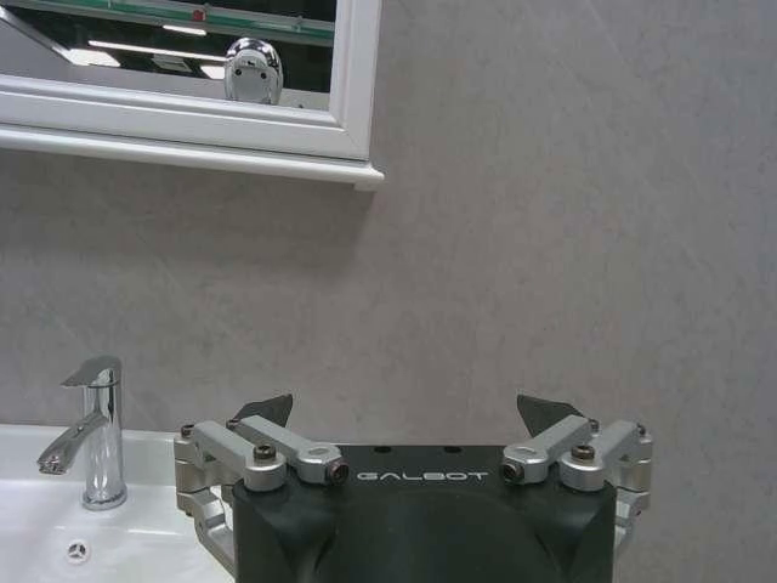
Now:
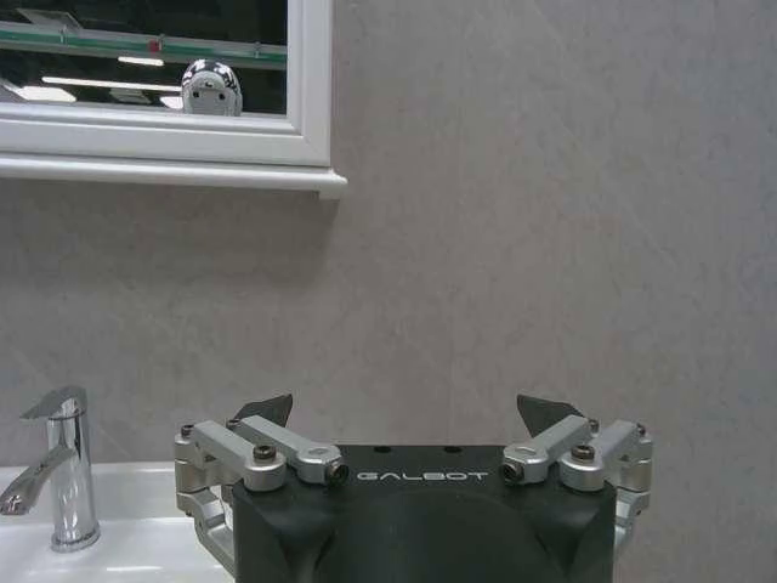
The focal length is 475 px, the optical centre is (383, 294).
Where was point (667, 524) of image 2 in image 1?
[677, 536]
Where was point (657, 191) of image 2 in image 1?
[699, 201]
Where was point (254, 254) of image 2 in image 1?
[287, 240]
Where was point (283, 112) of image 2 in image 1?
[324, 97]
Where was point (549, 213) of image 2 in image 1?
[584, 217]
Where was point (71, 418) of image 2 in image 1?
[106, 387]
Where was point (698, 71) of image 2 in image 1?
[757, 77]
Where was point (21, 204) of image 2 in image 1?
[68, 178]
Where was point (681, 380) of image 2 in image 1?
[706, 395]
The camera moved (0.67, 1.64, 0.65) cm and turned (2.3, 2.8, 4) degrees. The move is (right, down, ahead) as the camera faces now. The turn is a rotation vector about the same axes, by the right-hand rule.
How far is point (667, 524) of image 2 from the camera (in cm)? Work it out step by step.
In image 1: (677, 536)
Lens distortion: small
Without the rotation = (677, 536) rotated by (-2.3, -2.8, -4) degrees = (668, 533)
Shift in y = 533 − 524 = 9 px, too small to triangulate
Depth ≈ 74.2 cm
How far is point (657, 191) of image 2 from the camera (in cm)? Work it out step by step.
In image 1: (699, 201)
Lens distortion: small
Without the rotation = (699, 201) rotated by (-2.3, -2.8, -4) degrees = (658, 203)
Shift in y = 203 − 191 = 12 px
Pixels from centre = 203 − 294 = -91 px
Depth = (focal length × move down − pixels from centre × move ahead) ÷ shift = (475 × 1.64 − (-91) × 0.65) ÷ 12 = (779 − (-59.15)) ÷ 12 = 838.15 ÷ 12 = 69.8 cm
